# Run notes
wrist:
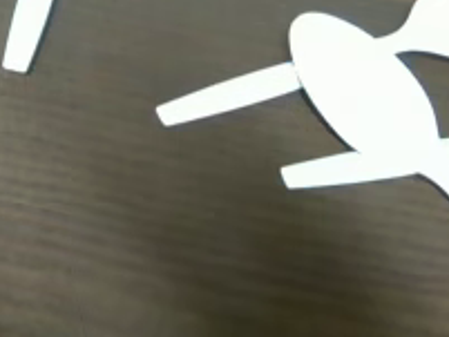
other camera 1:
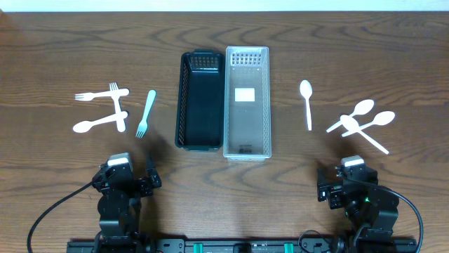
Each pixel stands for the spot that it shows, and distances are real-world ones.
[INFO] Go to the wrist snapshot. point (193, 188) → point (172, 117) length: 28 mm
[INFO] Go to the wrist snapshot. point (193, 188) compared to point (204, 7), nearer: point (193, 188)
